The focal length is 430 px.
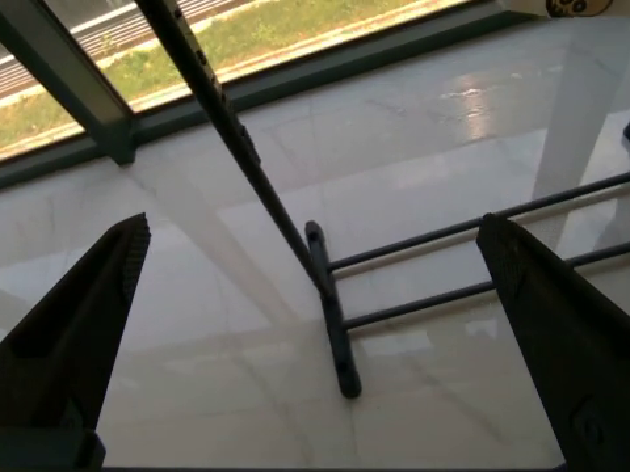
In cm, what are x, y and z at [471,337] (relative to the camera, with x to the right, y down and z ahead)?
(27.8, 18.2, 79.0)

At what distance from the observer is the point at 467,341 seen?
0.788 m

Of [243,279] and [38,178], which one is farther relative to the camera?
[38,178]

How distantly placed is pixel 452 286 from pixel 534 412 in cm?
24.4

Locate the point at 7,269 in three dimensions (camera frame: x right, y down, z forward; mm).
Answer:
(-837, 91, 1092)

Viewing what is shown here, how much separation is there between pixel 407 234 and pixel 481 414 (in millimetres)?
359

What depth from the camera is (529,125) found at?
978mm

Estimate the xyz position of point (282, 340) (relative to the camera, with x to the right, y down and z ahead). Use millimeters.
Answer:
(-64, 208, 850)

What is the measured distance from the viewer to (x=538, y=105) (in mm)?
999

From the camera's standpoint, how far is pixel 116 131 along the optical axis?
105.5 centimetres

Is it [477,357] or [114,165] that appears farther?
[114,165]

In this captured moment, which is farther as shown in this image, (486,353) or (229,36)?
(229,36)

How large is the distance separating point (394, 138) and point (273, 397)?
0.646 m

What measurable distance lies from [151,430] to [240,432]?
18.2 centimetres

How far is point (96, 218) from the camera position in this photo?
1.122 m

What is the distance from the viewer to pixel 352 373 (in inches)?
30.09

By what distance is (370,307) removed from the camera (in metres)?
0.859

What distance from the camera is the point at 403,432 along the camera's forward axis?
0.733 m

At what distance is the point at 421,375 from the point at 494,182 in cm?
42.8

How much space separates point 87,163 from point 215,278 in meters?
0.621

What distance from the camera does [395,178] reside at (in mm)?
982
